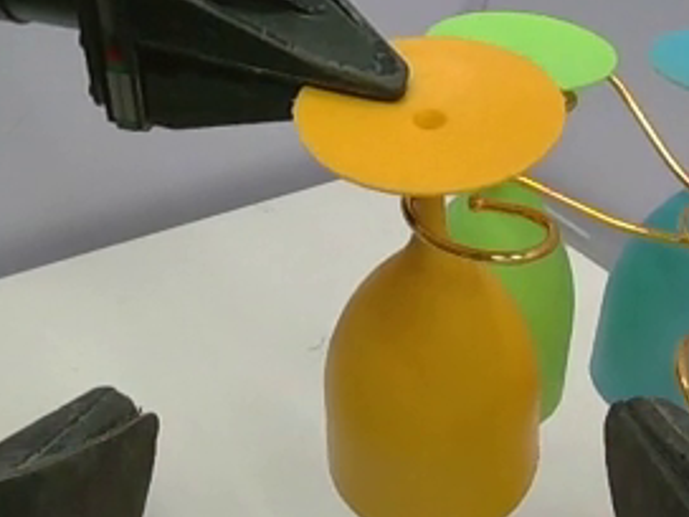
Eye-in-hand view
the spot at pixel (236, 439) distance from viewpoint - 0.685 m.
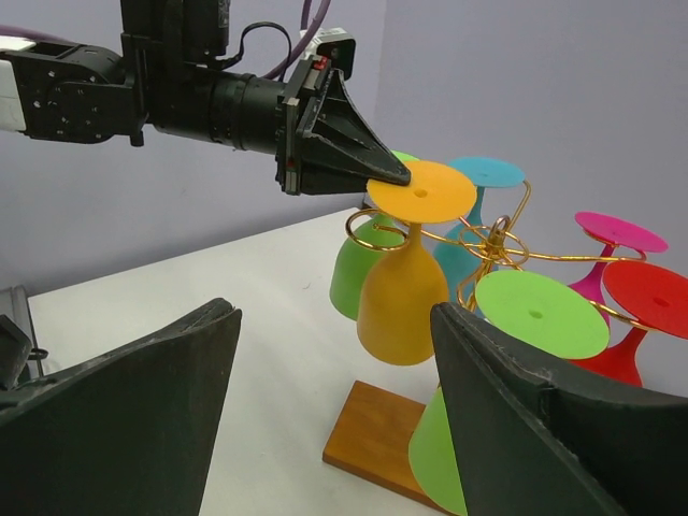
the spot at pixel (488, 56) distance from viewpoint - 0.703 m.
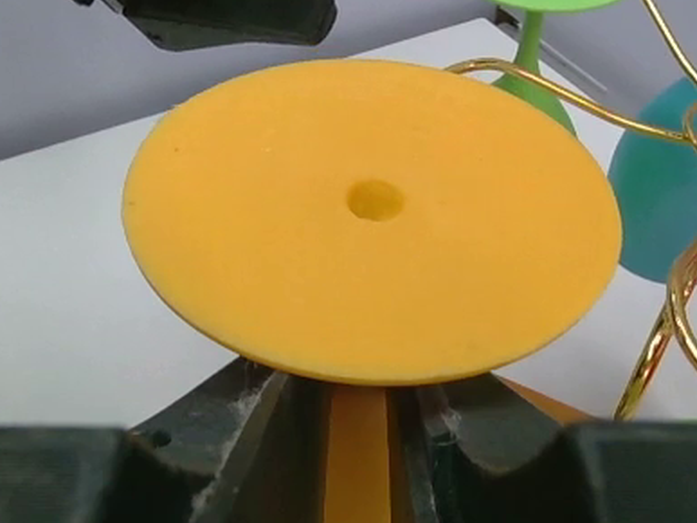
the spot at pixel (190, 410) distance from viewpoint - 0.086 m.
